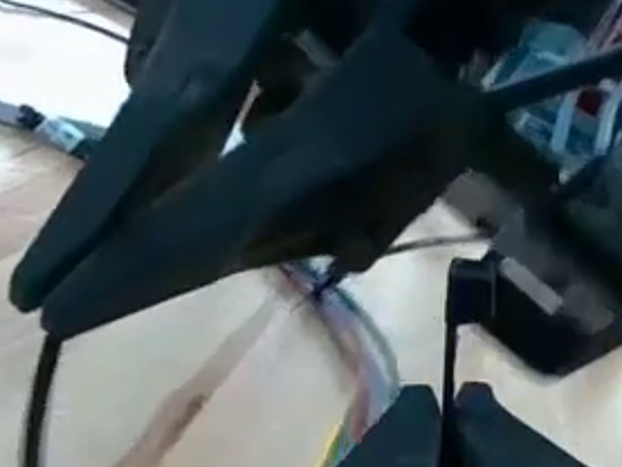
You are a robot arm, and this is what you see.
**Question:** Depth check: is the point at 281,454 in front of the point at 474,63 from the camera's point of view?
**Answer:** Nope.

**Question:** How far is the point at 19,178 from the point at 474,63 in cm? Use a full sentence.
**Answer:** The vector from the point at 19,178 to the point at 474,63 has a length of 22.2cm.

**Question:** Camera-to-point at 66,259 range in cm? Use a full sentence.
**Answer:** Relative to the camera, the point at 66,259 sits at a depth of 11.9cm.

**Question:** Say the depth of the point at 416,84. Use cm. Use a full sentence.
**Answer:** From where the picture was taken, the point at 416,84 is about 13.6cm away.

